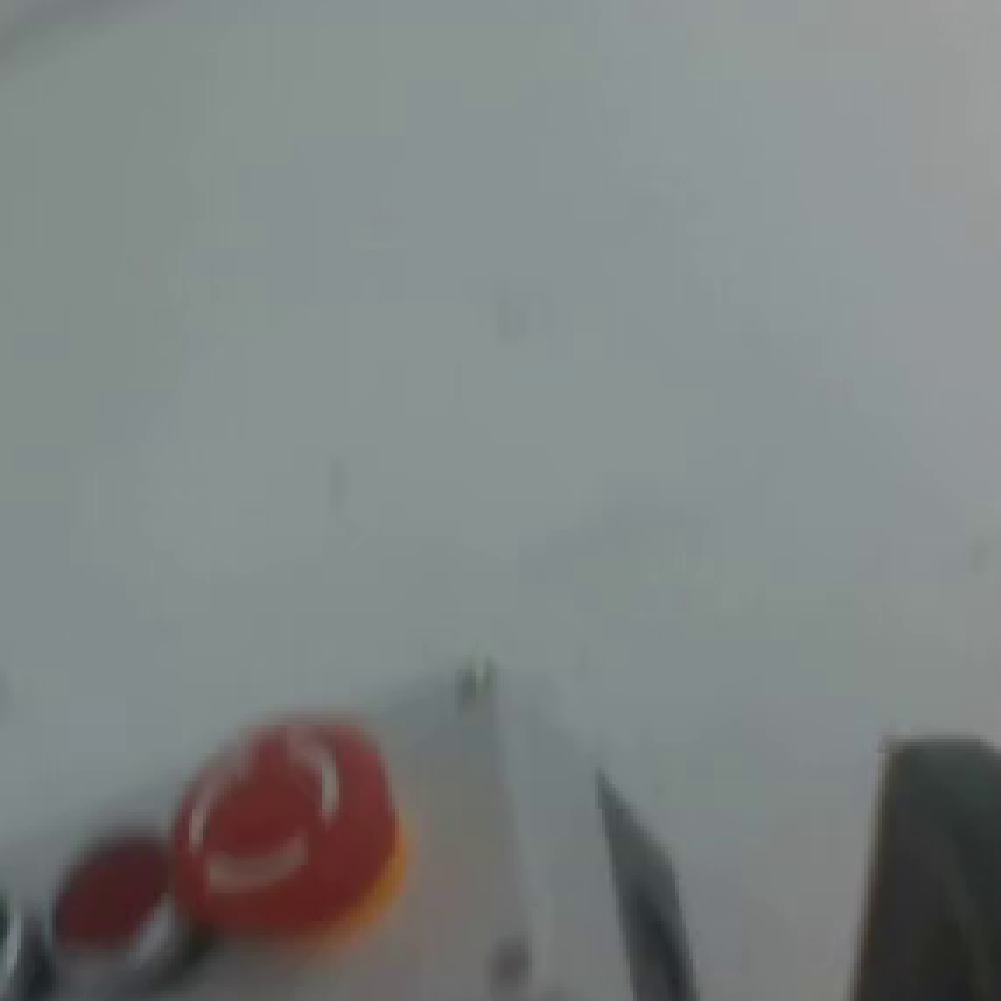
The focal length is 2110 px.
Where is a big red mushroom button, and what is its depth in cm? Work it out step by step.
Location: (288, 824)
Endpoints: (176, 833), (400, 833)
Span in pixels = 400 - 176 = 224 px
Real span ≈ 3.6 cm
Distance = focal length × real span / span in pixels = 2110 × 3.6 / 224 = 33.9 cm
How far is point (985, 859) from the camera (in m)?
0.090
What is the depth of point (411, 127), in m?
0.637
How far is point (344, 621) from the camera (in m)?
0.494
